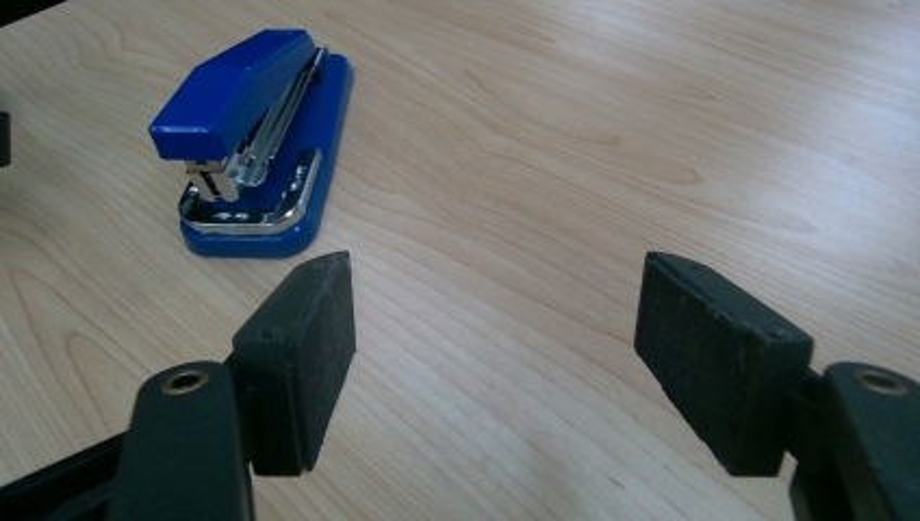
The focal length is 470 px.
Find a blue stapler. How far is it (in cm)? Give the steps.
Location: (250, 118)
Edges: (153, 123), (334, 159)
Size in pixels = √((334 - 153)² + (159 - 123)²) = 185 px
Actual size ≈ 7.6 cm
Distance = focal length × actual size / size in pixels = 470 × 7.6 / 185 = 19.3 cm
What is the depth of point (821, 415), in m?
0.065
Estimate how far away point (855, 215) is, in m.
0.201
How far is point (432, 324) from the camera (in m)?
0.178
